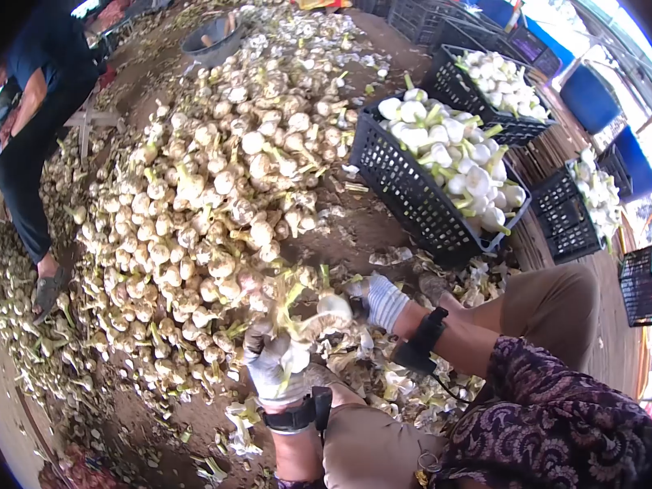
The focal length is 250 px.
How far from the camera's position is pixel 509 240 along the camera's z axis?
0.709 metres

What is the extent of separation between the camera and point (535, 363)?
202 millimetres

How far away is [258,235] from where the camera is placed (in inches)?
23.16

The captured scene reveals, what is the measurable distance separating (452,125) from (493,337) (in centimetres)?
44.4

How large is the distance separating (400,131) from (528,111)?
0.528 m

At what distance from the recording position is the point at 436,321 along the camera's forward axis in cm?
33.0

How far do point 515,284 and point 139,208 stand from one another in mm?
858

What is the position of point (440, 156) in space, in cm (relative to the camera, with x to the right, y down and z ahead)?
(24.0, -18.8, 46.8)

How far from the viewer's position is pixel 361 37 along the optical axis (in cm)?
104.7

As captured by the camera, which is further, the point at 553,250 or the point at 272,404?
the point at 553,250

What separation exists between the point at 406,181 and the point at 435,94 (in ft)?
1.210

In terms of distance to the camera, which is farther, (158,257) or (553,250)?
(553,250)

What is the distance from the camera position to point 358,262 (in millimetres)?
665

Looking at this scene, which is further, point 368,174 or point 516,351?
point 368,174

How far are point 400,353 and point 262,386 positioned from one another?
201 millimetres

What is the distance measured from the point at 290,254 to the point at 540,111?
103.3 cm

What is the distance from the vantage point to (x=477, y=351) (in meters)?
0.282

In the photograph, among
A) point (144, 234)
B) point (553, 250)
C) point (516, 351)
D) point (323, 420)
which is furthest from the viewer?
point (553, 250)

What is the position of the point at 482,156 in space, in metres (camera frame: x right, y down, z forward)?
(0.357, -0.207, 0.467)

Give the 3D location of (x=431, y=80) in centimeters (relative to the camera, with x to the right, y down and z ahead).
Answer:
(35.5, -56.4, 66.8)

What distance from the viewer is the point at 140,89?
854 mm

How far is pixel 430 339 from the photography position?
32.7cm

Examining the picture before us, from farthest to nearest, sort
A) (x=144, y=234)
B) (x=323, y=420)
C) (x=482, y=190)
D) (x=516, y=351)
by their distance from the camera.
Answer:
(x=144, y=234)
(x=482, y=190)
(x=323, y=420)
(x=516, y=351)
